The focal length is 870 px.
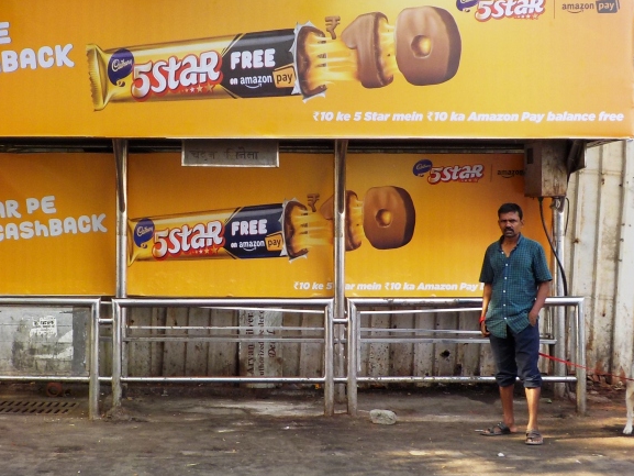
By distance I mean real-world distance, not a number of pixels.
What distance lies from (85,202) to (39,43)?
146cm

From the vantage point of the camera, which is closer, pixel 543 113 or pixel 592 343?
pixel 543 113

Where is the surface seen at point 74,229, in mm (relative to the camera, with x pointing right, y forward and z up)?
(-2030, 7103, 72)

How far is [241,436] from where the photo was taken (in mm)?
6305

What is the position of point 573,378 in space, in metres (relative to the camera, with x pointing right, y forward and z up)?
(2.02, 7.13, -1.11)

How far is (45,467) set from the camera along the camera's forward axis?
543 cm

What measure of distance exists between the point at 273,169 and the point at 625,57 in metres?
2.80

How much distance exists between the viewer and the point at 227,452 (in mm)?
5920

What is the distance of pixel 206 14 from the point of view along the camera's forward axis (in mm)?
6303

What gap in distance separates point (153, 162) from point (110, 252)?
835 mm

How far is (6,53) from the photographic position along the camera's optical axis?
618cm

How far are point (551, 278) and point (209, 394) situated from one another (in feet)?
9.97

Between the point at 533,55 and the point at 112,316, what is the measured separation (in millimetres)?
3760

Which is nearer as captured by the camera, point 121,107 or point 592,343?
point 121,107

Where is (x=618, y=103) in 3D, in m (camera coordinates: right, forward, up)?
(2.17, 6.48, 0.98)

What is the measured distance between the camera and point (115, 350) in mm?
6595

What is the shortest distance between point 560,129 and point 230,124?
7.87 feet

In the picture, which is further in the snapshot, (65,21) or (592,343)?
(592,343)

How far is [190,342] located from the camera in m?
7.56

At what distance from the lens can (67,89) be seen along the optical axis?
6235 mm

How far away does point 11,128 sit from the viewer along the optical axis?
6.19 metres
